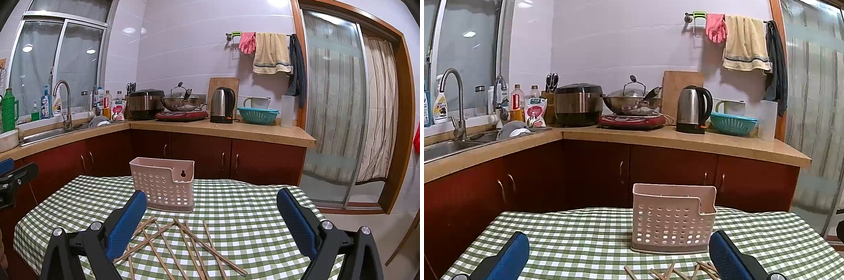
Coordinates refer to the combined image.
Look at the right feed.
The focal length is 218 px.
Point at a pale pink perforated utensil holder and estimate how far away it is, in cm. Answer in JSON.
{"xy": [673, 220], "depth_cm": 43.8}
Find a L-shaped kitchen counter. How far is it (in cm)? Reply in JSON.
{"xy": [690, 143], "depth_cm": 80.3}
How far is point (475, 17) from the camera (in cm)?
100.5
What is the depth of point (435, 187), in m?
0.47
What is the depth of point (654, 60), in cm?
129.0
